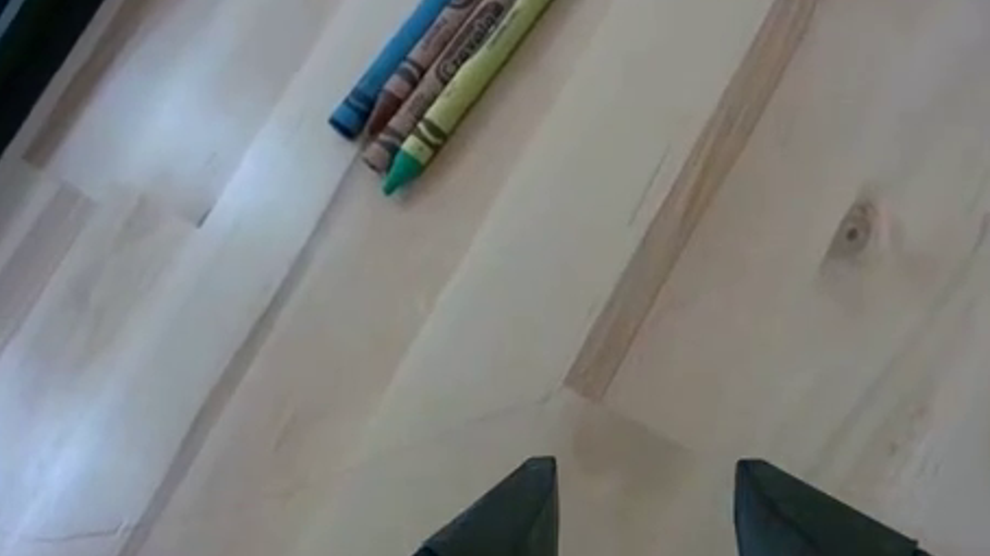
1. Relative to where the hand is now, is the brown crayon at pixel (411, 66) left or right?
left
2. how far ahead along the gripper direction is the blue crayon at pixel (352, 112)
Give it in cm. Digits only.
13
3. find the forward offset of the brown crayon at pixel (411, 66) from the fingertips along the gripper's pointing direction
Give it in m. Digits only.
0.13
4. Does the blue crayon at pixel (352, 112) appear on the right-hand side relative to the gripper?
No
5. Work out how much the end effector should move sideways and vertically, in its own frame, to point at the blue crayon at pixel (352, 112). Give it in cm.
8 to the left / 6 up
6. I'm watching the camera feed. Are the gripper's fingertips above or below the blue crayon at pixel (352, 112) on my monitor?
Below
